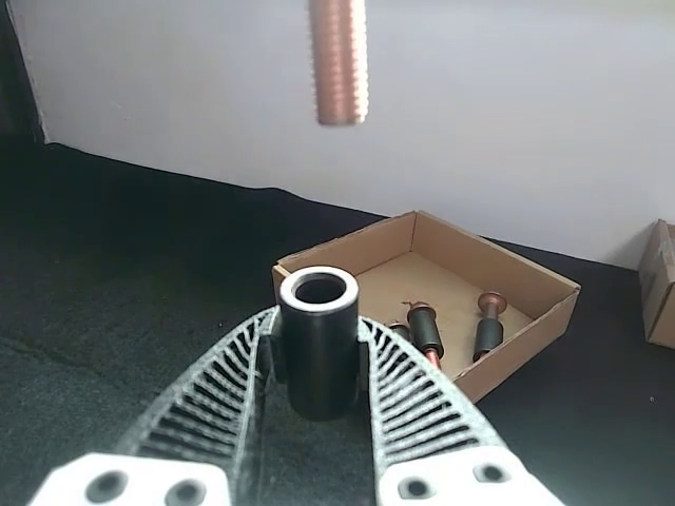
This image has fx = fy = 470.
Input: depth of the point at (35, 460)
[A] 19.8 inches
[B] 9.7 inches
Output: [B]
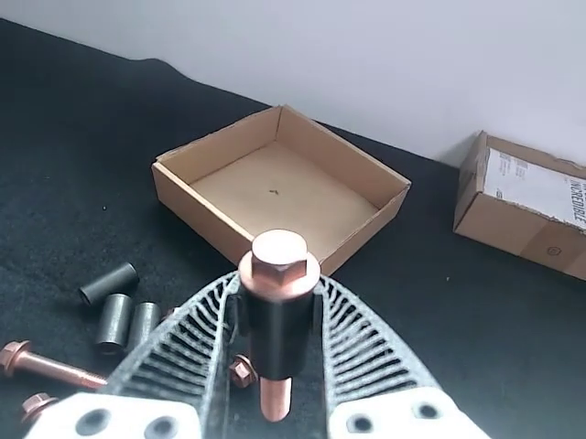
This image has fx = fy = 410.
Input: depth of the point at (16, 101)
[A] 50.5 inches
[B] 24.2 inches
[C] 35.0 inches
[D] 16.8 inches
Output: [D]
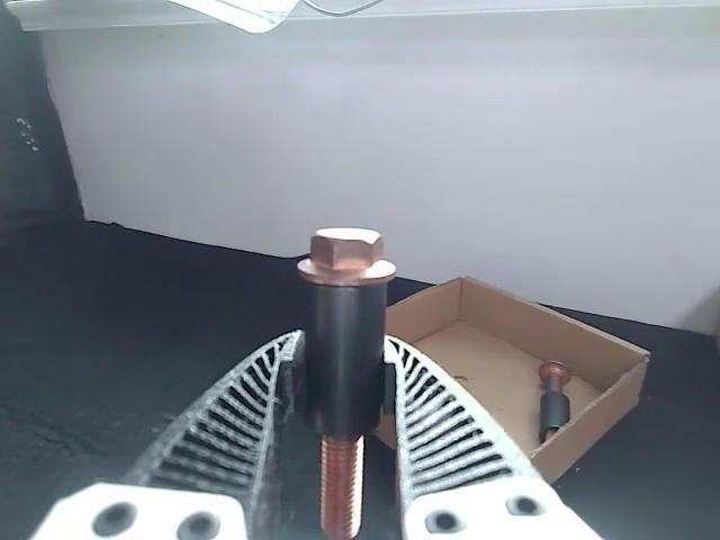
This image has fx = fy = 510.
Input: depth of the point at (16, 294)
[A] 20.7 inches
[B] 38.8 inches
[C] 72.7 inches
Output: [A]
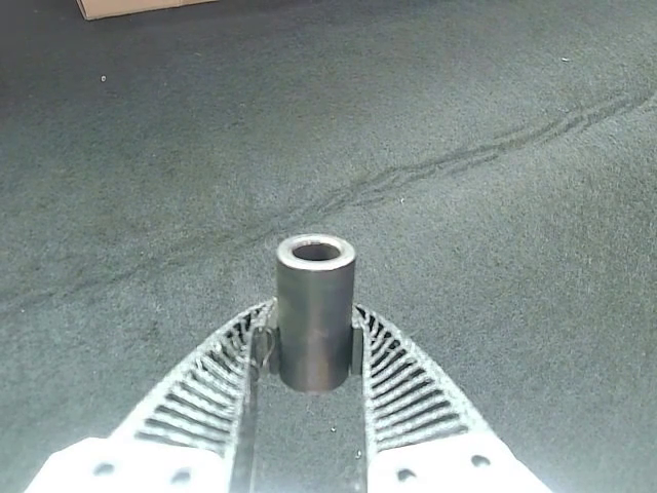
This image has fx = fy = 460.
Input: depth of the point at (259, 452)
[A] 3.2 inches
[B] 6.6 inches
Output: [B]
